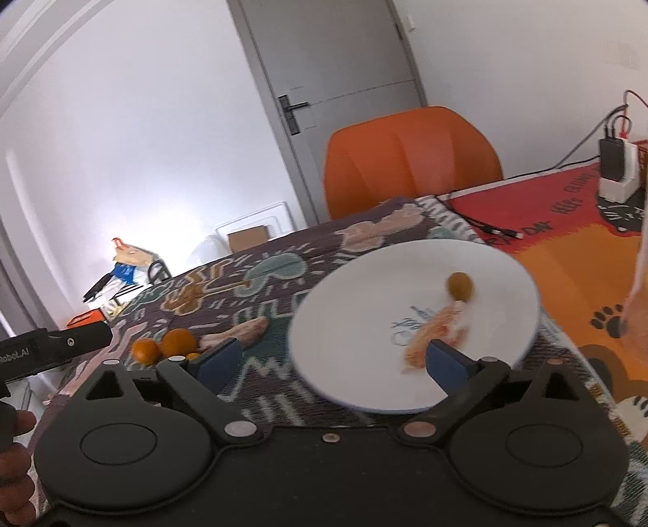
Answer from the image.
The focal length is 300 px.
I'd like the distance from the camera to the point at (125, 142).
5.0 feet
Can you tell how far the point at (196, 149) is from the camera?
5.2 feet
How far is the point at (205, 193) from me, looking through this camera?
5.6 feet
